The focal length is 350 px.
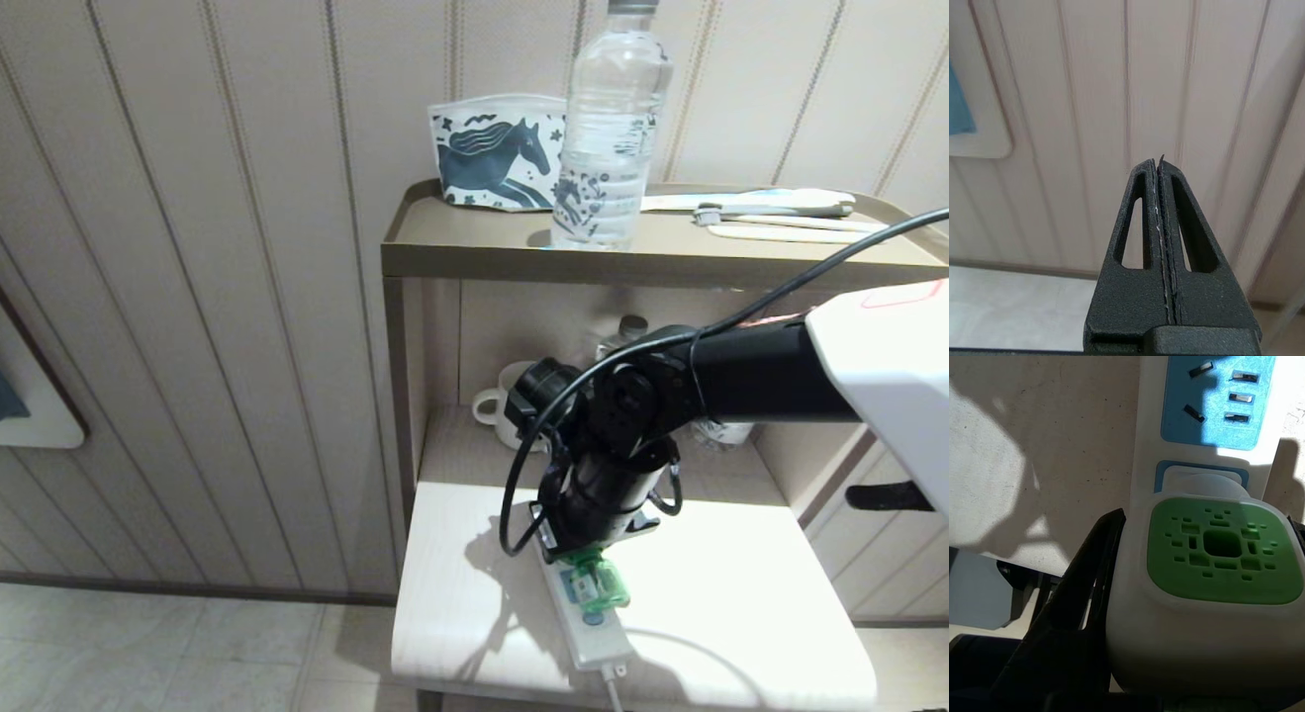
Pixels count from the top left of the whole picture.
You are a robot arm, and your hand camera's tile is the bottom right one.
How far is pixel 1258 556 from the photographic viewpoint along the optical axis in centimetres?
7.9

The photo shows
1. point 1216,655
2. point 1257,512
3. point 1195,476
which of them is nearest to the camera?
point 1216,655

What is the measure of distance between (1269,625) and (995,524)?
15.0 cm

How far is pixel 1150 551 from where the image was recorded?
0.268 ft

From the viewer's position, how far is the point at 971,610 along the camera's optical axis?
39.30 inches

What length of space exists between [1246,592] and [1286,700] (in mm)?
24

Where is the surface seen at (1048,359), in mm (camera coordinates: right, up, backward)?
(-31, 70, -148)

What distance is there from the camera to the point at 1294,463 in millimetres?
158

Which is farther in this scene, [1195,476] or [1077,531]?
[1077,531]

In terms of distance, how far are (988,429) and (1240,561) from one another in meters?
0.131

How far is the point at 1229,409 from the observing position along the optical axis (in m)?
0.112

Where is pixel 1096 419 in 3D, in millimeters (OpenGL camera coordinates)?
(-13, 49, -157)

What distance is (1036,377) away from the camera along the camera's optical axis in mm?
151

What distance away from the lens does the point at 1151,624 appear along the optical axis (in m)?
0.071

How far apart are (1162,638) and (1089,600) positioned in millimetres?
26

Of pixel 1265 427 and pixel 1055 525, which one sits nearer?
pixel 1265 427

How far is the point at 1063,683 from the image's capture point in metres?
0.068
